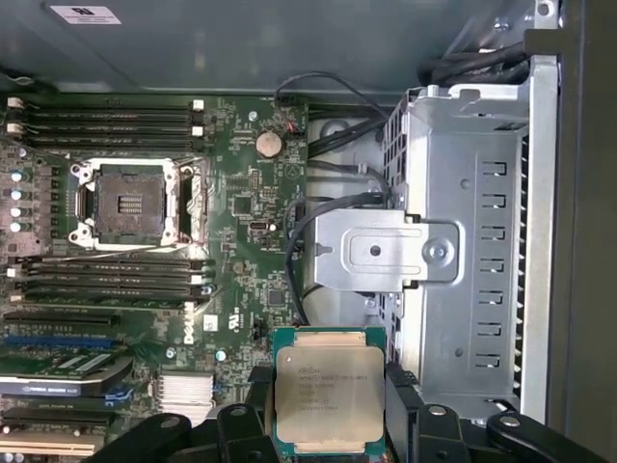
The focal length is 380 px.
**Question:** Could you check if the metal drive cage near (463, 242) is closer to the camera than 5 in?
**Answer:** no

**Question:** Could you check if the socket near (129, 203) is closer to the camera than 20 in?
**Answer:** yes

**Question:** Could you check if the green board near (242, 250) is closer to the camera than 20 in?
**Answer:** yes

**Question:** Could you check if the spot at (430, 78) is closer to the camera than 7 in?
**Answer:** no

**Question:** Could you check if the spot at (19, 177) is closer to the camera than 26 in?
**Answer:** yes

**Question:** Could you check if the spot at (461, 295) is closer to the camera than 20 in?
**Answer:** yes

